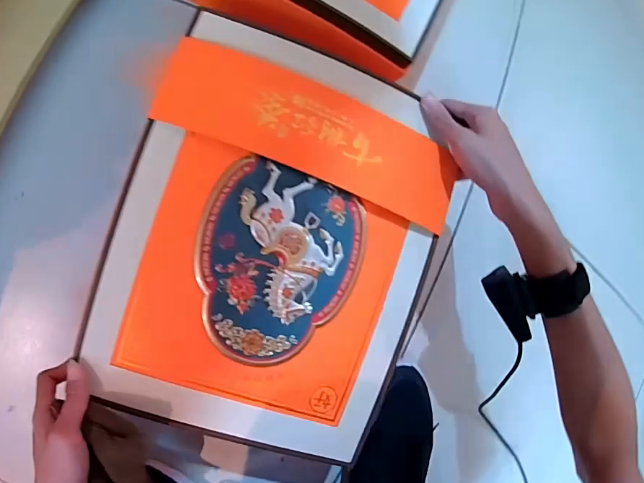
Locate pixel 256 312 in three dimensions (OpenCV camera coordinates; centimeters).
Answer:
(-5.3, 5.7, 35.2)

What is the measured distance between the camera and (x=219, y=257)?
342mm

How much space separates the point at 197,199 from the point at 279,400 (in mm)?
181

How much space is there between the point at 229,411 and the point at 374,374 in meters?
0.134

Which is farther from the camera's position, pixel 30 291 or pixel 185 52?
pixel 30 291

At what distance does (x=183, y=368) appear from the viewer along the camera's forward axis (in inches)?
13.13

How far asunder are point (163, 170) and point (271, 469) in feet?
1.150

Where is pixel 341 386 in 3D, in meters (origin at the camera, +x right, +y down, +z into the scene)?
(0.020, 0.127, 0.378)

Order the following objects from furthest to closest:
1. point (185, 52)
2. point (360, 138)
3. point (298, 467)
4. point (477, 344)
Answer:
point (477, 344) → point (298, 467) → point (360, 138) → point (185, 52)

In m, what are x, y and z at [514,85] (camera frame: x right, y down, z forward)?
(0.283, -0.231, 0.571)

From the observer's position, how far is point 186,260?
13.15 inches

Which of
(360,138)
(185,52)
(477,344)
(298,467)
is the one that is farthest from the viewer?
(477,344)

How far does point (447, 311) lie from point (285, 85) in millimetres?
336

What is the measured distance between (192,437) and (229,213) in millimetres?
261

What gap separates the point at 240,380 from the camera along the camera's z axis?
349mm

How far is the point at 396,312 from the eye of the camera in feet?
1.284

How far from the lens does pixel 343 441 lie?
1.235 ft

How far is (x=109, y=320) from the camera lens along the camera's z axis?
12.39 inches

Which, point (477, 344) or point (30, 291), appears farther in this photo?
point (477, 344)

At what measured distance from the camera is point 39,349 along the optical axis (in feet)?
1.232

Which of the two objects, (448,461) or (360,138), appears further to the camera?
(448,461)

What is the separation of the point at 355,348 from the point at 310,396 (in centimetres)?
5.8

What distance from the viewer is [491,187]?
366 mm
